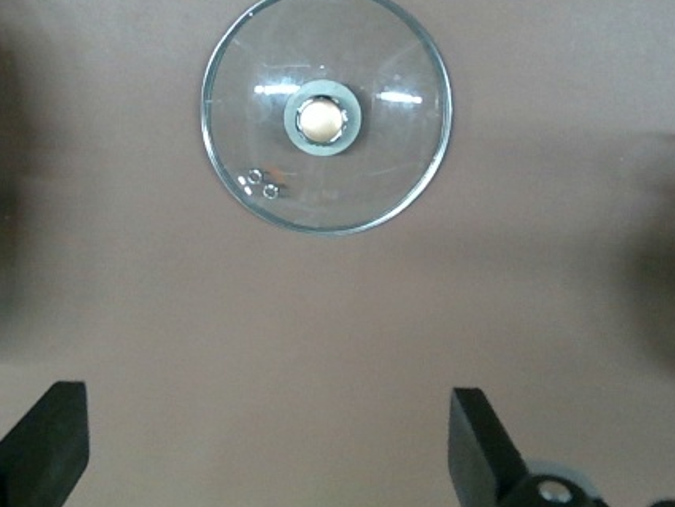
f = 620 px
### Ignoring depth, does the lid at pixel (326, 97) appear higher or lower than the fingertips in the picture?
The lid at pixel (326, 97) is higher in the picture.

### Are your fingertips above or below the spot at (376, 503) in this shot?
In the shot, the fingertips are above the spot at (376, 503).

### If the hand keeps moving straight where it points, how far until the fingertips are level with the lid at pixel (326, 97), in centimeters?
Around 40.2 centimeters forward.

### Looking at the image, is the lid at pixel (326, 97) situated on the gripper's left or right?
For the lid at pixel (326, 97), it's right.

